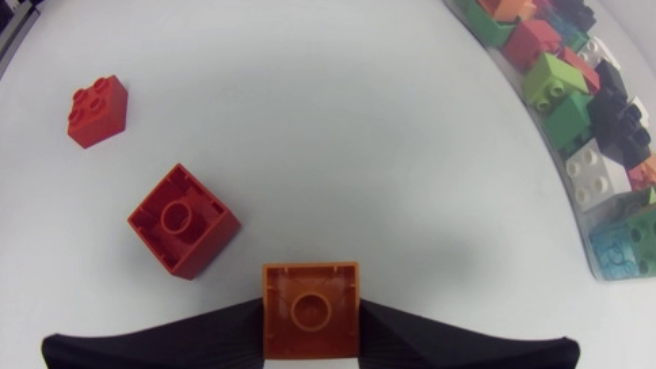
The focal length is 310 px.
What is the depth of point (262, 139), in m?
0.14
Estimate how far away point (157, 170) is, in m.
0.14
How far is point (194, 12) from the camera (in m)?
0.17
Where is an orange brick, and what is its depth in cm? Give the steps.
Position in the image: (308, 289)
Edge pixels: (311, 263), (311, 358)
Span in pixels = 358 - 263 = 95 px
Real span ≈ 3.0 cm
Depth = focal length × real span / span in pixels = 310 × 3.0 / 95 = 9.8 cm
